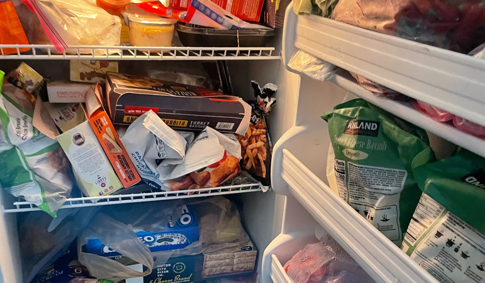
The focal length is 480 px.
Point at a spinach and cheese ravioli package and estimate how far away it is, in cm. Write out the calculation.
Pixel: (376, 164)
Opposite edges: (353, 100), (401, 241)
Apparent size = √((401 − 353)² + (241 − 100)²) = 149 px
Actual size ≈ 24.0 cm
Distance from the camera = focal length × actual size / apparent size = 480 × 24.0 / 149 = 77.3 cm
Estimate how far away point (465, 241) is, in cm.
64.7
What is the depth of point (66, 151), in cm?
111.1
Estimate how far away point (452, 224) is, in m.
0.663
